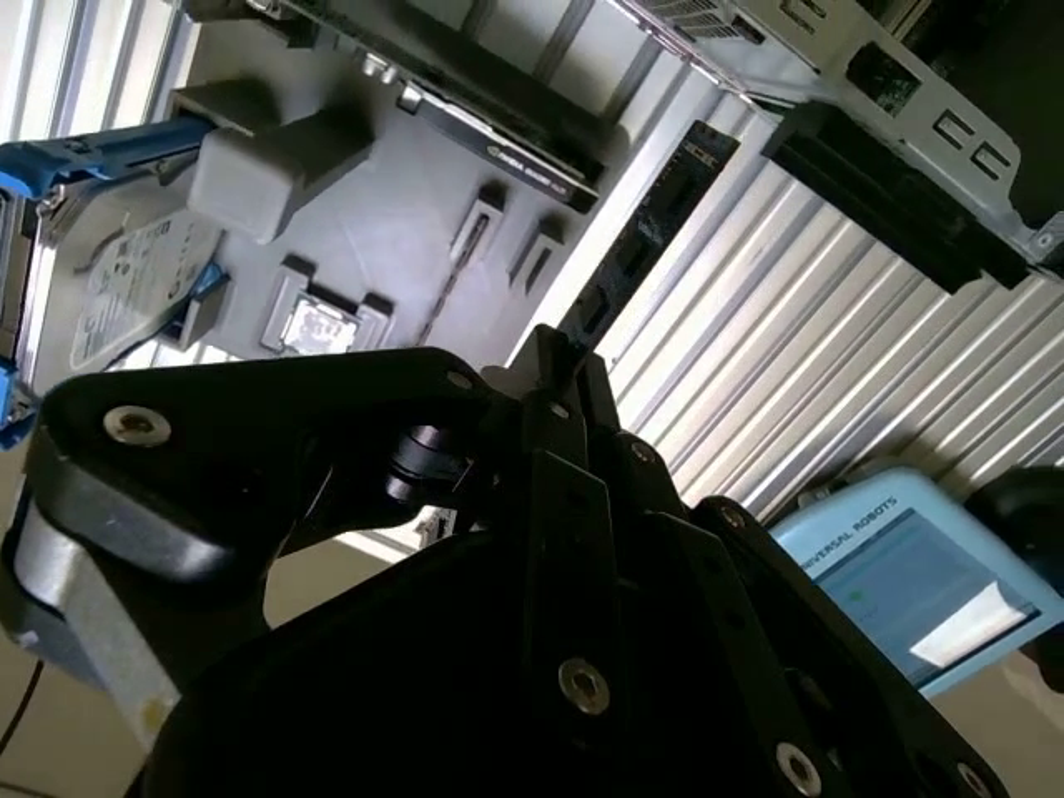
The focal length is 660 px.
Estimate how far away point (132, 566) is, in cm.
6.7
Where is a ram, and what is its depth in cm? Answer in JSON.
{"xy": [655, 233], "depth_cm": 13.6}
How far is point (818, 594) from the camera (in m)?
0.10
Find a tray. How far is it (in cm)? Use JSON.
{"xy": [383, 216], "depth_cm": 34.6}
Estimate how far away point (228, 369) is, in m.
0.09
